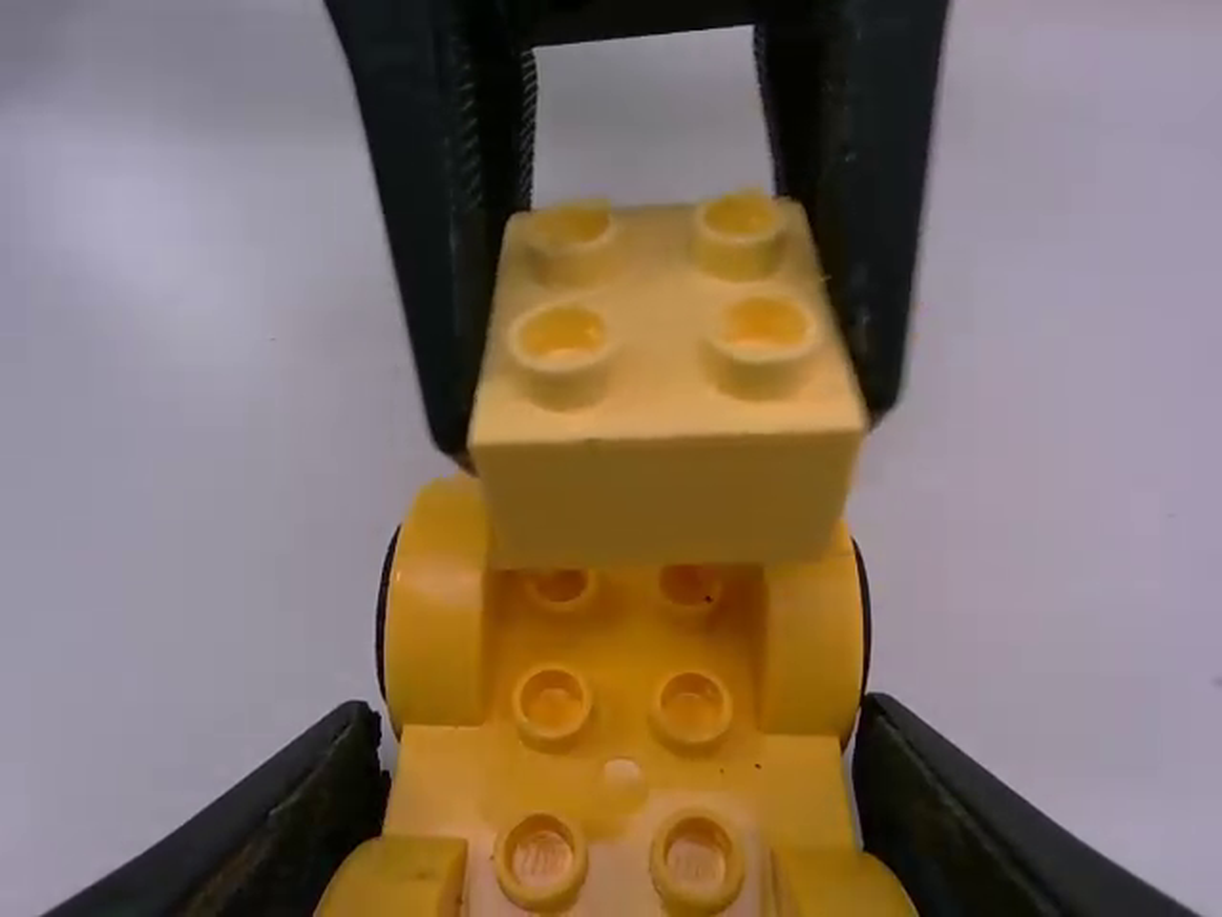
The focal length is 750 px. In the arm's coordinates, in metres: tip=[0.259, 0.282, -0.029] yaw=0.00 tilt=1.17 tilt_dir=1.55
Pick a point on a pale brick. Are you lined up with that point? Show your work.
Pale brick: at (659, 493)
Where the gripper would land if lowered vertically: (618, 742)
Error right in the picture ≈ 0.002 m
Error up in the picture ≈ 0.006 m
Picture right, in the arm's axes = (cos(yaw), sin(yaw)) = (cos(0.00), sin(0.00)) = (1.000, 0.000)
Picture up, in the arm's axes = (-sin(yaw), cos(yaw)) = (0.000, 1.000)
Move = error right * picture right + error up * picture up = 0.002 * (1.000, 0.000) + 0.006 * (0.000, 1.000) = (0.002, 0.006) m
Target = tip + move = (0.259, 0.282) + (0.002, 0.006) = (0.261, 0.288) m
Length of the move = sqrt(0.002^2 + 0.006^2) = 0.006 m
Lined up (within 0.02 m)? 0.006 < 0.02, so yes
